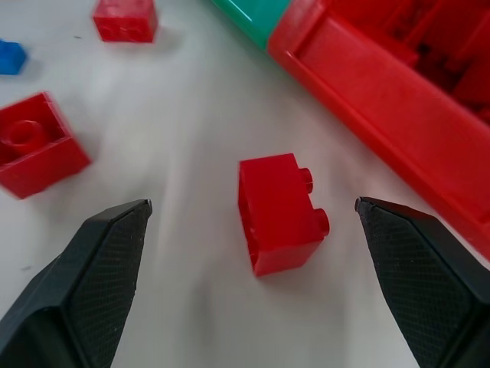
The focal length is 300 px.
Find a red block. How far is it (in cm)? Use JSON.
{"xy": [283, 226], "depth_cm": 9.3}
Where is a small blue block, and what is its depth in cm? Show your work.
Pixel: (12, 54)
Opposite edges: (13, 42), (13, 74)
Size in the image = 74 − 42 = 32 px
Physical size ≈ 1.6 cm
Depth = focal length × physical size ÷ size in the image = 300 × 1.6 ÷ 32 = 15.0 cm
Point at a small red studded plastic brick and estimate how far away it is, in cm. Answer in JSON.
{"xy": [123, 21], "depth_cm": 16.1}
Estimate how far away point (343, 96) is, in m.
0.11
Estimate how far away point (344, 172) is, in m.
0.13
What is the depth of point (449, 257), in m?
0.06
